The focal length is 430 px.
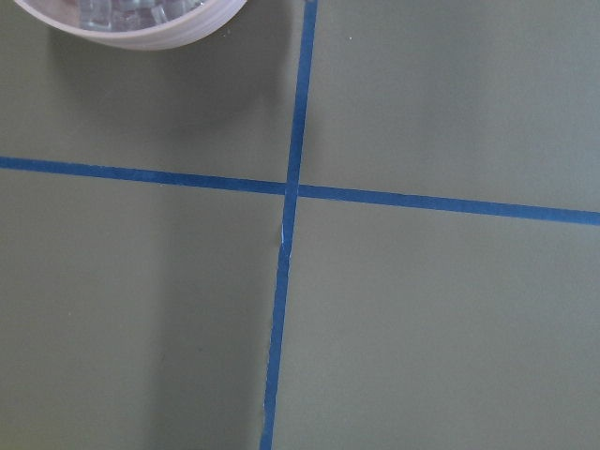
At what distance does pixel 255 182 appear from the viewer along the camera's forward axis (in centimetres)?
35.5

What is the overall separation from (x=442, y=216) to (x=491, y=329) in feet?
0.32

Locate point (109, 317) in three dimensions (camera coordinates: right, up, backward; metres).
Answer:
(-0.162, -0.079, -0.367)

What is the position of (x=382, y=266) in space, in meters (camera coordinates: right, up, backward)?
(0.066, -0.035, -0.350)

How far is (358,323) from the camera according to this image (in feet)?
1.16

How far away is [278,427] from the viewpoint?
1.176 feet

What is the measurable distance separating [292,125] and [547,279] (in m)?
0.24

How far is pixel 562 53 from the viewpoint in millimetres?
337

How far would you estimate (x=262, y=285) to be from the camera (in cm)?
35.7

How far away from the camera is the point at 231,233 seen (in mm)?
358

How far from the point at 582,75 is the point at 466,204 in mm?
134

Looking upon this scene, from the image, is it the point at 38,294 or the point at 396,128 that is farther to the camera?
the point at 38,294

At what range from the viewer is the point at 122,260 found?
365 millimetres

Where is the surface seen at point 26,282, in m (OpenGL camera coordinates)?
(-0.235, -0.051, -0.371)

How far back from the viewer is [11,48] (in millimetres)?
367

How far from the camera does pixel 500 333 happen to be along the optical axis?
345mm

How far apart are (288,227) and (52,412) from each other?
0.851 feet

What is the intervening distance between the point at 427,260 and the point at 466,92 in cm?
13.6

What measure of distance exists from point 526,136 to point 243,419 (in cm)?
32.4
